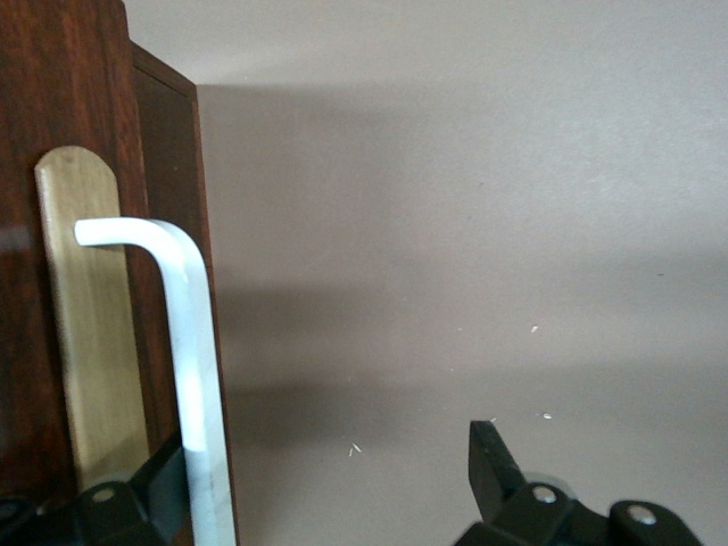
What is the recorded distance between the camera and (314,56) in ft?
0.864

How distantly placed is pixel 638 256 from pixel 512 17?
15.5 cm

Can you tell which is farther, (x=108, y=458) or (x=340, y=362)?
(x=340, y=362)

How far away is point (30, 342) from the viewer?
0.115 m

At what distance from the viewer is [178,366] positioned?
12.1 centimetres

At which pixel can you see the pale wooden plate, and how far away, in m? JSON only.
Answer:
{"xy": [91, 354], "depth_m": 0.128}

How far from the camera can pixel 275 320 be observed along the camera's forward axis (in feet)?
0.931

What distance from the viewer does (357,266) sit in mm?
274

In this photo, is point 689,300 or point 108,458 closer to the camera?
point 108,458

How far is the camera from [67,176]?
0.126 m

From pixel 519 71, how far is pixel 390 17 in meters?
0.081

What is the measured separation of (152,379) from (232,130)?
174 millimetres

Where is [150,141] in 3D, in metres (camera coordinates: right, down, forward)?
(-0.111, -0.070, 0.224)

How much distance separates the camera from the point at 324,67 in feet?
0.864

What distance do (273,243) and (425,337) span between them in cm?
11.2

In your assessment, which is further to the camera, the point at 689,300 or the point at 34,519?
the point at 689,300

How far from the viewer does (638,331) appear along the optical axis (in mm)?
257

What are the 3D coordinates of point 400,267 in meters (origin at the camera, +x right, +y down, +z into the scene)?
(0.020, -0.006, 0.270)
